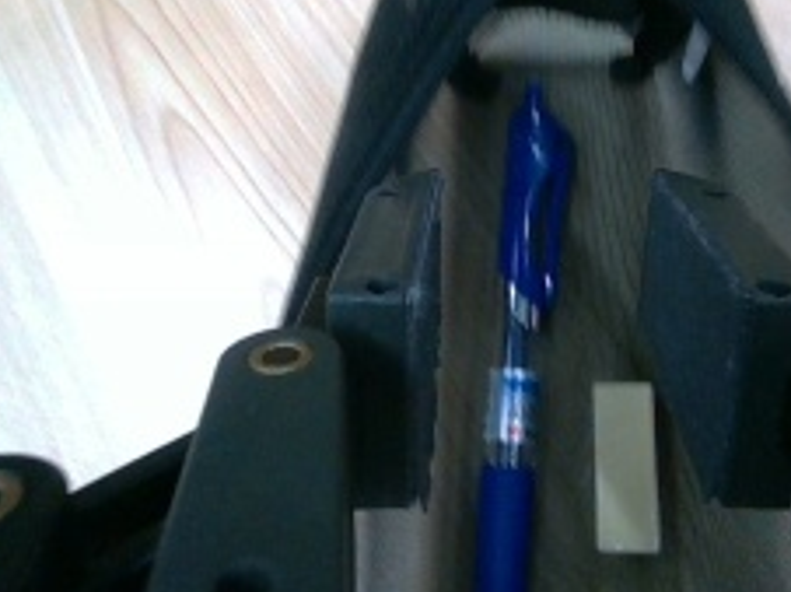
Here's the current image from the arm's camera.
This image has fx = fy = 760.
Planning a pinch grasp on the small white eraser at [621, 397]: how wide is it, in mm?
12 millimeters
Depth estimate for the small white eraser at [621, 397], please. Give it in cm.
17.3 centimeters
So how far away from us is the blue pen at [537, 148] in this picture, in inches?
7.6 inches
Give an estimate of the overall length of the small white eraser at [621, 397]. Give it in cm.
3.5 centimeters
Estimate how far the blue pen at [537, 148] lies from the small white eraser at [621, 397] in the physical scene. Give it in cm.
6.3 centimeters
